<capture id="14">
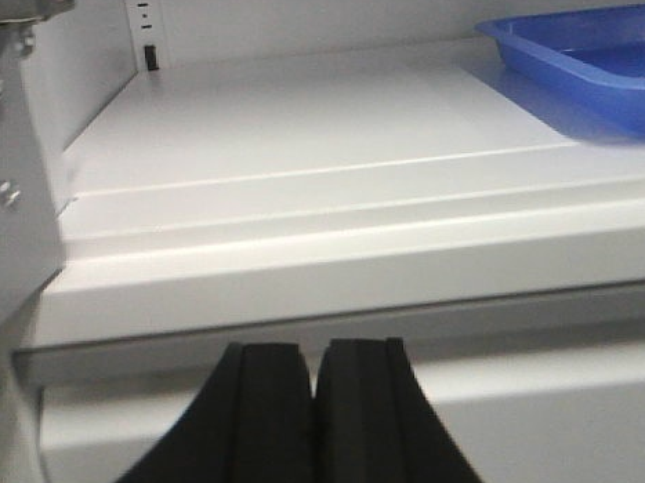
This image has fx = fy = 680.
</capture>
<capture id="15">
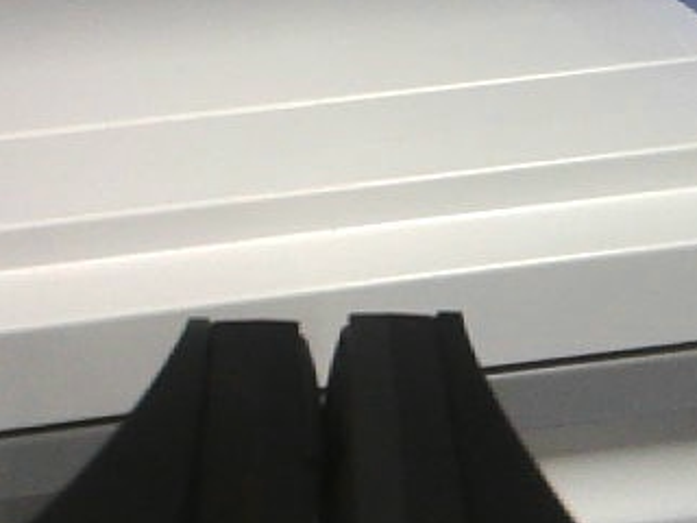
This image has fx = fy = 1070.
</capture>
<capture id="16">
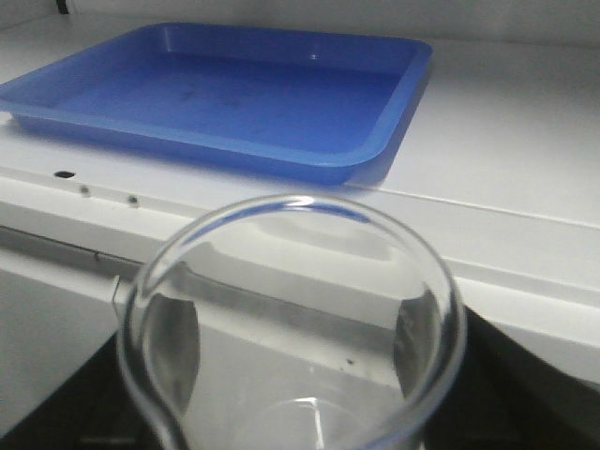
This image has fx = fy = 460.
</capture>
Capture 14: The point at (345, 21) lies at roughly 66.5 cm from the camera.
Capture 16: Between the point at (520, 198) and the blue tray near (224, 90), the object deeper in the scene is the blue tray near (224, 90).
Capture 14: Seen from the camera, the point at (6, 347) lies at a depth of 26.5 cm.
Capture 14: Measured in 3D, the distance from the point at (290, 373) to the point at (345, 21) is 60.9 cm.
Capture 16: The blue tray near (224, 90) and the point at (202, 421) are 39.2 cm apart.
